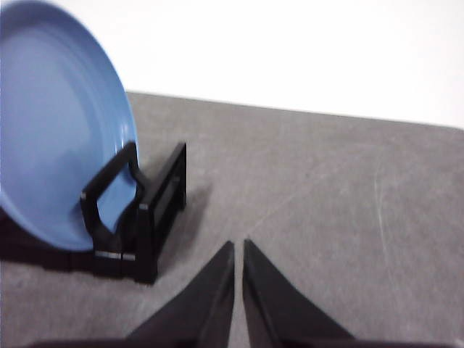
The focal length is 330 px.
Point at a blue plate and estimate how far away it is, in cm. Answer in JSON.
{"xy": [67, 119], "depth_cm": 29.8}
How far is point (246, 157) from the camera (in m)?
0.494
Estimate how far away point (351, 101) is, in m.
0.692
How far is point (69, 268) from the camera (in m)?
0.276
